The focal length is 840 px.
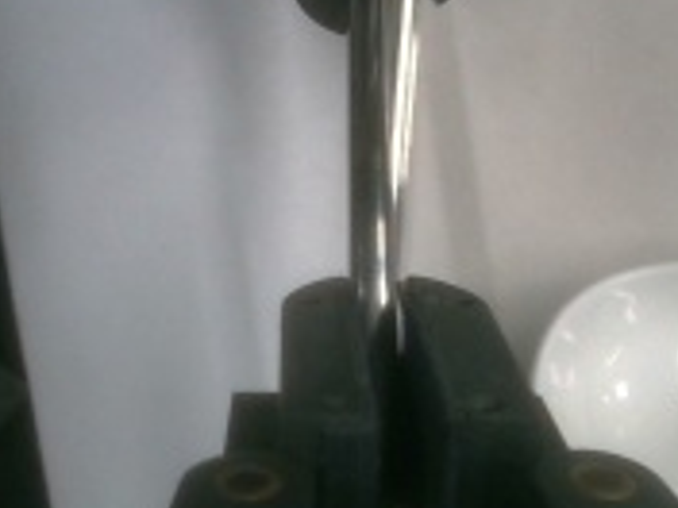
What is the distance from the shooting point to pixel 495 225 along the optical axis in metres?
0.17

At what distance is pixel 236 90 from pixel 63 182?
3.8 centimetres

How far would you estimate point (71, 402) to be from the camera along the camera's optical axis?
0.16m

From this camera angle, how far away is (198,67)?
0.16m

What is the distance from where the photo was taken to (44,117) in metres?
0.16

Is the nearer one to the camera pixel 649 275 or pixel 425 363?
pixel 425 363

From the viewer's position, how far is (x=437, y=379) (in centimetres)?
7.9

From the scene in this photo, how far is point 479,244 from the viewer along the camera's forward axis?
0.17 meters

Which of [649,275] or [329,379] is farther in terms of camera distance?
[649,275]

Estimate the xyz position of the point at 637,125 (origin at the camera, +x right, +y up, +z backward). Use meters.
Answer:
(0.061, 0.026, -0.174)

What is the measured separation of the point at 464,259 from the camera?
0.554ft

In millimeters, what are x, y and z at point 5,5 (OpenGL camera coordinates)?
(-64, 47, -159)

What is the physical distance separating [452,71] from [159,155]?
6.0 cm

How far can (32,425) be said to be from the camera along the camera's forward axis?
15.9 cm

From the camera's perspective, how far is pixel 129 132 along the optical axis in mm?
161

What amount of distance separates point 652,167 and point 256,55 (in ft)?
0.27

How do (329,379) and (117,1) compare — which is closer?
(329,379)

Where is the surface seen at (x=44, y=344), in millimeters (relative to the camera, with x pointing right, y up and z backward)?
(-57, -17, -158)

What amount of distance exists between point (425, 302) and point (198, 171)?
0.08m

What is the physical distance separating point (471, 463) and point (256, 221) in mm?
99
